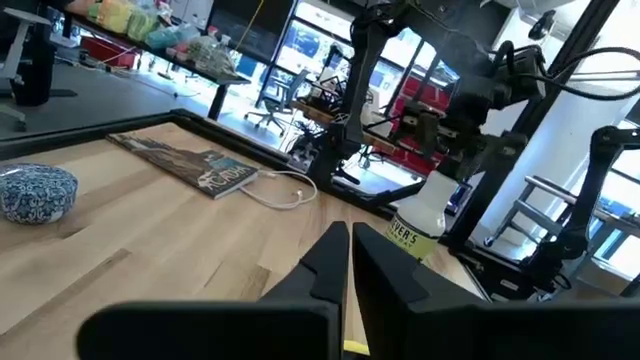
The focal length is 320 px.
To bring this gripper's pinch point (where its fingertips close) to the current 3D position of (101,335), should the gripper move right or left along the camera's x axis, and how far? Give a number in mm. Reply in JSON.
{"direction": "left", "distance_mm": 35}

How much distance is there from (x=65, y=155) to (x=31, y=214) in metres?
0.178

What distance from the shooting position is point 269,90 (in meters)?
4.305

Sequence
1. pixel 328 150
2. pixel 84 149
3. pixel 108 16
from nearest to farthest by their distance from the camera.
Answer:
pixel 84 149 < pixel 328 150 < pixel 108 16

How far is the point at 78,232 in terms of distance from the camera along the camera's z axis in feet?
1.066

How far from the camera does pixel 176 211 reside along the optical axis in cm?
43.4

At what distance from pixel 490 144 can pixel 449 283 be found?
46.1cm

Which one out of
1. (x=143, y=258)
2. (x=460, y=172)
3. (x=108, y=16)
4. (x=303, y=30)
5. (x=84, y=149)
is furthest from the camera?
(x=303, y=30)

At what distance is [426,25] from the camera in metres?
0.617

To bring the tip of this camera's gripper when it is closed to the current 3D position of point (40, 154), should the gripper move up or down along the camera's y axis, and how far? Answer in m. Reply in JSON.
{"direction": "up", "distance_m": 0.057}

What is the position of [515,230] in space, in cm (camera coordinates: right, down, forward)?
(206.6, 50.0, 344.2)

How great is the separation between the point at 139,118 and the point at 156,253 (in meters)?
0.409

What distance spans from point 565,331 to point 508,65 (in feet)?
1.817

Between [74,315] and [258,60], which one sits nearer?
[74,315]

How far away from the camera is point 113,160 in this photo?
0.483 meters

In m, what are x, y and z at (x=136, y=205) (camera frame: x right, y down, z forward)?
(-0.235, 0.028, 0.408)

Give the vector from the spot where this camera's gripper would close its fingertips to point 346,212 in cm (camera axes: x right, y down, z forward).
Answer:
(4.3, 4.3, 59.6)

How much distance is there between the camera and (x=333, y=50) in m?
4.203

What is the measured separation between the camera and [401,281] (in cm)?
6.7

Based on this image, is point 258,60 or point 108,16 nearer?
point 108,16

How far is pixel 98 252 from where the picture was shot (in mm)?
313

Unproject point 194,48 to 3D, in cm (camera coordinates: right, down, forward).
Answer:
(-88.3, -93.5, 222.9)

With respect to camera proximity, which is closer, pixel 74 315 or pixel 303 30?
pixel 74 315

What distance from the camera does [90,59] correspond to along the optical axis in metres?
4.028

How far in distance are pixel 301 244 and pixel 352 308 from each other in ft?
0.428

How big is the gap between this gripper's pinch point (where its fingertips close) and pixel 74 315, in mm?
258

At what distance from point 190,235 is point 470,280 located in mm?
543
